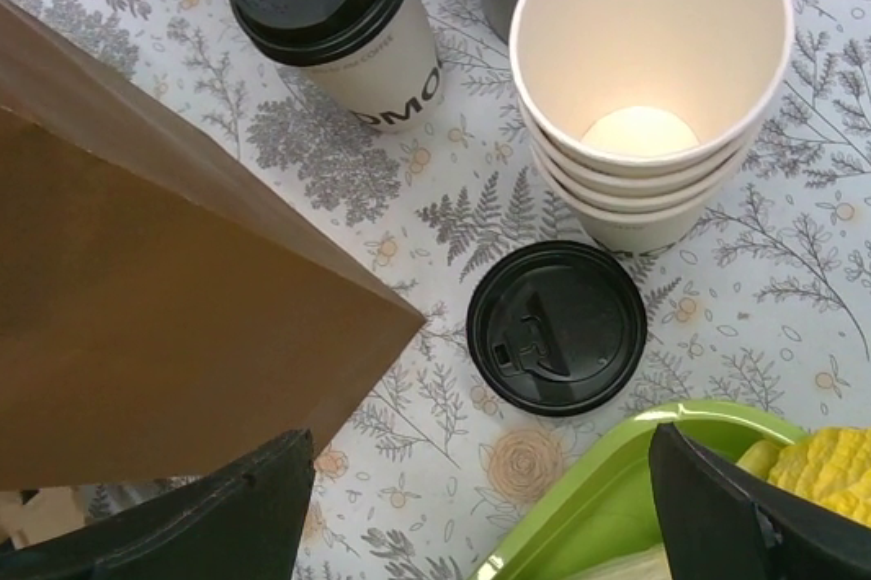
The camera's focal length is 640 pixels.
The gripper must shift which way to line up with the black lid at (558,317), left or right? right
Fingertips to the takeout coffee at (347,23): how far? approximately 22.4 cm
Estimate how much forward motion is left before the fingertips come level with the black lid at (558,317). approximately 15.7 cm
